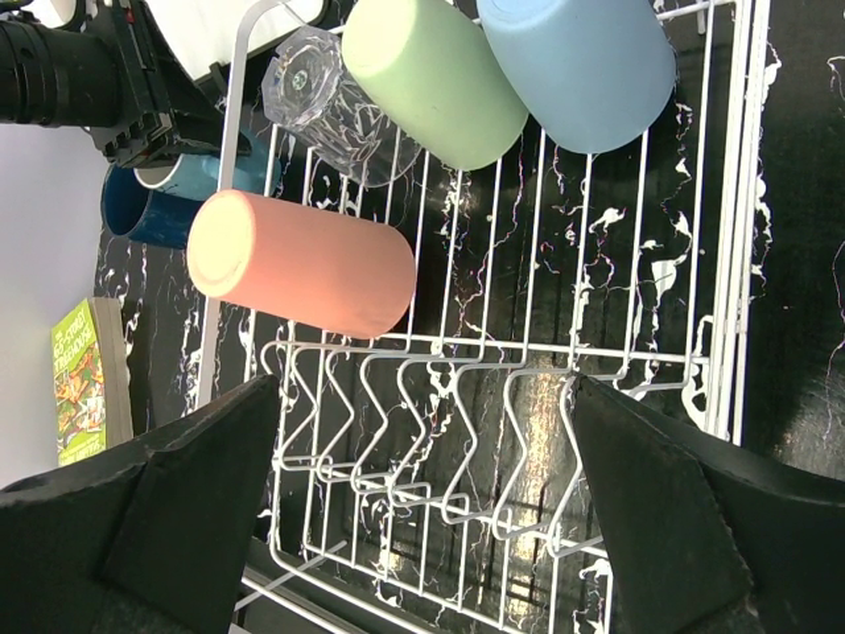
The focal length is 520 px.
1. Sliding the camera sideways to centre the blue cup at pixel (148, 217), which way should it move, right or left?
Left
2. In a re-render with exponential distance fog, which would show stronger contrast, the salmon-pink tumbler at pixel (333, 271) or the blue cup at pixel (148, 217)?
The salmon-pink tumbler
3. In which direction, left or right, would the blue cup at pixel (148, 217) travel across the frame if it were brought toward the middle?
Right
